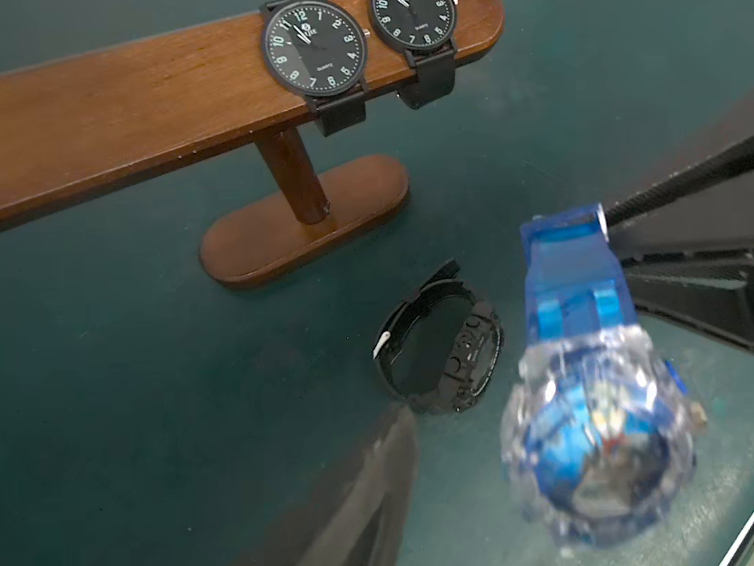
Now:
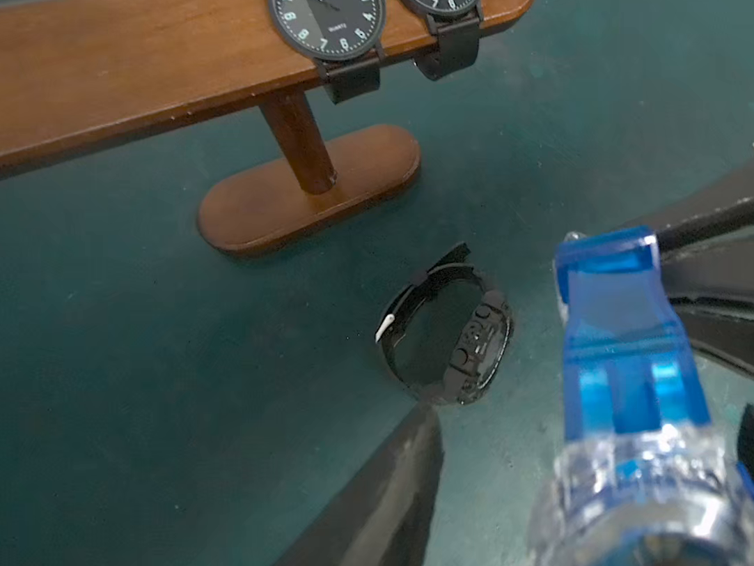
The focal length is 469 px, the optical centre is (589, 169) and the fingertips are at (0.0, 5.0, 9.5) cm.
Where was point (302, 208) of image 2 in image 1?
[298, 238]
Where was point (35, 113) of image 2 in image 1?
[58, 159]
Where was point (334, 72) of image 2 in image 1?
[323, 107]
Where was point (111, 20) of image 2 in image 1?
[123, 74]
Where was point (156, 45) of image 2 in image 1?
[163, 93]
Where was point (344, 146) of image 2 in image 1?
[336, 178]
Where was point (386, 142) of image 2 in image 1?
[375, 171]
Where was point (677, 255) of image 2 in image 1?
[623, 225]
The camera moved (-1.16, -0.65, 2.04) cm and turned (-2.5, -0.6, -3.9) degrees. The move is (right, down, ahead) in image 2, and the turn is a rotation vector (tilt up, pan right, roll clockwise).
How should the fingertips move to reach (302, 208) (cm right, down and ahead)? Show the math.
In image 1: (298, 238)
Lens distortion: small, but non-square pixels can throw off triangulation
Estimated depth ≈ 27.8 cm
Right of the camera = (x − centre x) × depth ÷ focal length = (302 − 589) × 27.8 ÷ 469 = -17.0 cm
Down from the camera = (y − centre y) × depth ÷ focal length = (208 − 169) × 27.8 ÷ 469 = 2.3 cm
From the fingertips = (right, down, depth) − fingertips = (-17.0, 2.3, 27.8) − (0.0, 5.0, 9.5) = (-17.0, -2.7, 18.3) cm
Would closing now pinch that exact spot? no
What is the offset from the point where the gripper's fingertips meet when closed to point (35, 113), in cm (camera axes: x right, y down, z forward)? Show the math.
In image 1: (58, 159)
Lens distortion: small
With the camera's turn undone = (58, 159) rotated by (2.5, 0.6, 3.9) degrees = (70, 103)
Shift in x = 70 − 35 = 35 px
Pixels from centre = 70 − 589 = -519 px
Depth = (focal length × move right − pixels from centre × move ahead) ÷ shift = (469 × (-1.16) − (-519) × 2.04) ÷ 35 = (-544.04 − (-1058.76)) ÷ 35 = 514.72 ÷ 35 = 14.7 cm
Right of the camera ≈ -17.5 cm
Down from the camera ≈ -1.6 cm
From the fingertips = (right, down, depth) − fingertips = (-17.5, -1.6, 14.7) − (0.0, 5.0, 9.5) = (-17.5, -6.6, 5.2) cm
Would closing now pinch that exact spot? no
